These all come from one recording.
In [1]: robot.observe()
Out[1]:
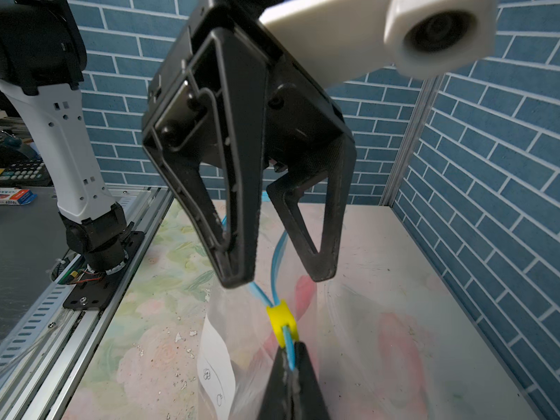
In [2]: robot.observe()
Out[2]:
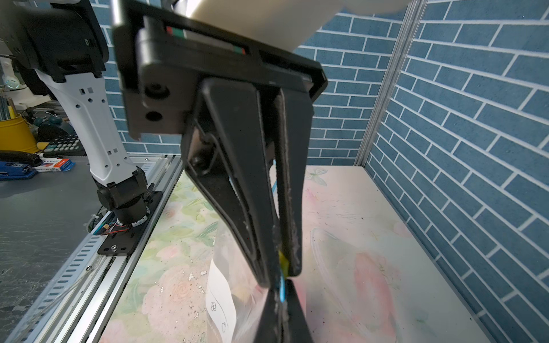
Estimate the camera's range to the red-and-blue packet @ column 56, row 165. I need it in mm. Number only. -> 631
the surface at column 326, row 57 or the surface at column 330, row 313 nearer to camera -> surface at column 330, row 313
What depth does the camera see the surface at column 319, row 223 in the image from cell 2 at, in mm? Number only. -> 558
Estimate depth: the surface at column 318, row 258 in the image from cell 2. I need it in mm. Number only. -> 474
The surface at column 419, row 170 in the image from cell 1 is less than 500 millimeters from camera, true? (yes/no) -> No
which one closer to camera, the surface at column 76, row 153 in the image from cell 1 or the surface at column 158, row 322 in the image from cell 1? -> surface at column 76, row 153 in the image from cell 1
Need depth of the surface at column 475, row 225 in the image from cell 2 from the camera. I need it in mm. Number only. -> 426
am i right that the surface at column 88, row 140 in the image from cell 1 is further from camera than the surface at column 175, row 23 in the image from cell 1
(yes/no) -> No
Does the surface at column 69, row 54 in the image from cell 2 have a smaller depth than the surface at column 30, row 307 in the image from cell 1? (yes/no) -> Yes
